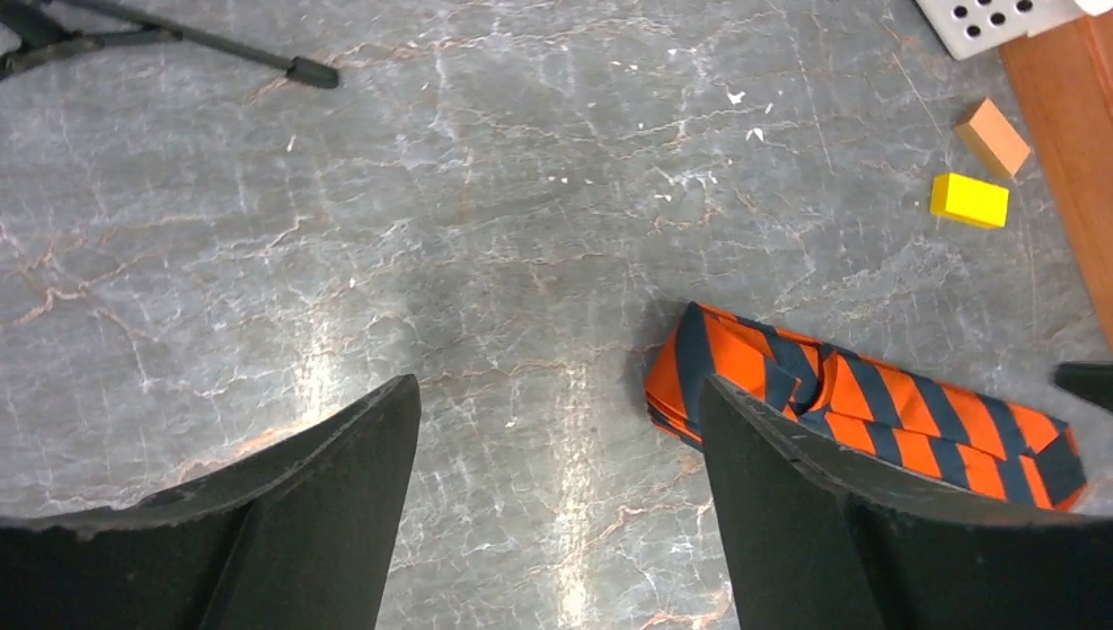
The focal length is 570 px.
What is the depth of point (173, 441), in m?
0.26
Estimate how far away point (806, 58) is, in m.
0.34
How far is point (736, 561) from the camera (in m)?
0.12
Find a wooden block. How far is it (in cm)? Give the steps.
Pixel: (991, 137)
Opposite edges: (977, 155), (1011, 125)
Apparent size = √((1011 - 977)² + (155 - 125)²) = 45 px
True size ≈ 2.8 cm
Distance from the camera = focal length · true size / apparent size = 570 · 2.8 / 45 = 35.5 cm
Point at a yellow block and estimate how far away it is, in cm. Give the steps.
Pixel: (967, 200)
Opposite edges: (932, 190), (1006, 211)
Apparent size = √((1006 - 932)² + (211 - 190)²) = 77 px
True size ≈ 5.2 cm
Distance from the camera = focal length · true size / apparent size = 570 · 5.2 / 77 = 38.5 cm
